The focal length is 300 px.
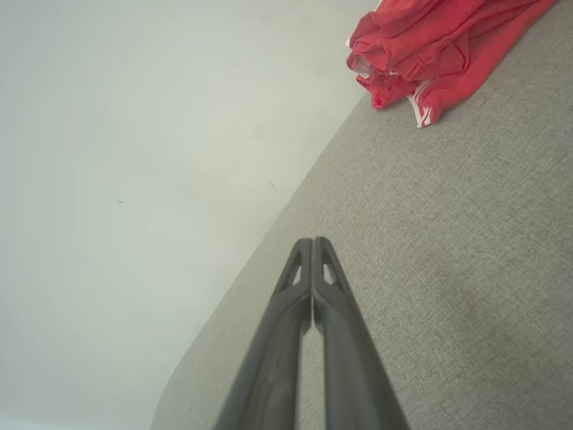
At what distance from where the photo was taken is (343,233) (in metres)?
0.301

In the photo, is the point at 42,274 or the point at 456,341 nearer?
the point at 456,341

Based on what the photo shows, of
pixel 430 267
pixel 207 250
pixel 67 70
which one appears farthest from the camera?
pixel 207 250

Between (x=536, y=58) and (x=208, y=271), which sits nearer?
(x=536, y=58)

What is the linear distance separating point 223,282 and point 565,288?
2.245 ft

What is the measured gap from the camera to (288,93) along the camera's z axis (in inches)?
22.69

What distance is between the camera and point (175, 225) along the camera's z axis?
2.193 feet

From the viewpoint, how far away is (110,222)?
26.03 inches

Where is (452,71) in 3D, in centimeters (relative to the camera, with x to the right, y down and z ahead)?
(13.5, -11.8, 23.5)

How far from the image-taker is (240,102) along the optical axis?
581 mm

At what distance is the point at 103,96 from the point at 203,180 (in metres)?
0.215

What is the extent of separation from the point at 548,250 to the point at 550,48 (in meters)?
0.151

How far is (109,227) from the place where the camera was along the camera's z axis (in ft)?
2.182

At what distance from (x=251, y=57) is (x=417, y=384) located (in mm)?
562

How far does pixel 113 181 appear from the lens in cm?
63.0

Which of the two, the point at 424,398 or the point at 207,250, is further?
the point at 207,250

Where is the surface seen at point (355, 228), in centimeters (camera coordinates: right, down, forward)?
(6.7, 1.3, 28.4)

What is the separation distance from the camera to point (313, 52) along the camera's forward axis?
0.552 meters

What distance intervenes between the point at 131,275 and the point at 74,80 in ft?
1.300

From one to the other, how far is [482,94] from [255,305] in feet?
1.088

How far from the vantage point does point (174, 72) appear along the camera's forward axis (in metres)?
0.559

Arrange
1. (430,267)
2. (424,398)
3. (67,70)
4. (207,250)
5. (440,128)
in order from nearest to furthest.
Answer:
1. (424,398)
2. (430,267)
3. (440,128)
4. (67,70)
5. (207,250)

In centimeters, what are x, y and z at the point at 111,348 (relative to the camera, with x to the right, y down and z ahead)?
(-45.1, 34.6, 78.9)
